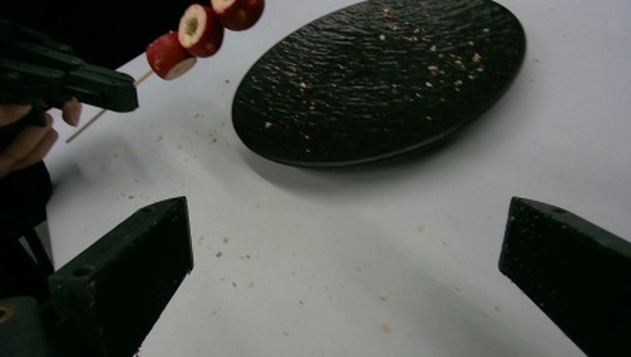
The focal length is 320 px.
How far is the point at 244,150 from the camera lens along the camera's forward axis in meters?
0.252

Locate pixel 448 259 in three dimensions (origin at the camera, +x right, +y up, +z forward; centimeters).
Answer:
(6.1, -3.7, 14.7)

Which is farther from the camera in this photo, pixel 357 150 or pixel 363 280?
pixel 357 150

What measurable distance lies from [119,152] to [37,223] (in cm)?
9.4

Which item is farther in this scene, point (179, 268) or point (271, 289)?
point (271, 289)

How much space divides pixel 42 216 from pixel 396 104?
0.331 m

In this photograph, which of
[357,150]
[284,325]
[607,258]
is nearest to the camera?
[607,258]

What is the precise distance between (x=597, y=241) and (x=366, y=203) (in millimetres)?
122

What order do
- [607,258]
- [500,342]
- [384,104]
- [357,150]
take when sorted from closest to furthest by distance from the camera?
[607,258] < [500,342] < [357,150] < [384,104]

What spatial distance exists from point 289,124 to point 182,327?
0.143 meters

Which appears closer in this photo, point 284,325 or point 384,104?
point 284,325

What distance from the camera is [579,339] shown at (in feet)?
0.227

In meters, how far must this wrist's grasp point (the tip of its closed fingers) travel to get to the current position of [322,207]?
0.079

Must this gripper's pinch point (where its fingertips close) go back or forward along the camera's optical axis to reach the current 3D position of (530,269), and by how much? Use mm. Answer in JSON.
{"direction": "back", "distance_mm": 32}

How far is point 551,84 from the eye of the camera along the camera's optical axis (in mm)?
194

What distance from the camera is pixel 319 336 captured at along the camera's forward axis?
14.3 cm

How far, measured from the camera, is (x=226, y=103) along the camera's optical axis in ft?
1.027

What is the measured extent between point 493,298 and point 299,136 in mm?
143

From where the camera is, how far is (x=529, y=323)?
4.77 inches

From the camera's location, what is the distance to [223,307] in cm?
16.9

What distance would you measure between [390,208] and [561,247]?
0.104 meters

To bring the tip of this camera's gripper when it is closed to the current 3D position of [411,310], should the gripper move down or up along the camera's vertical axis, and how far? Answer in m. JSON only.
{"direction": "down", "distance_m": 0.050}

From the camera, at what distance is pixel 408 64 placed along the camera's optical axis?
0.780 feet

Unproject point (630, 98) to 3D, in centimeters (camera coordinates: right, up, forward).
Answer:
(16.6, 4.2, 17.0)

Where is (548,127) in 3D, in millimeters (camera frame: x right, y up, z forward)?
(128, 28, 175)

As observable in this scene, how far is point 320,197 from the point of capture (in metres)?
0.196

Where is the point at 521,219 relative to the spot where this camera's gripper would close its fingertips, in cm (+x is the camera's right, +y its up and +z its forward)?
(4.3, -0.4, -3.1)
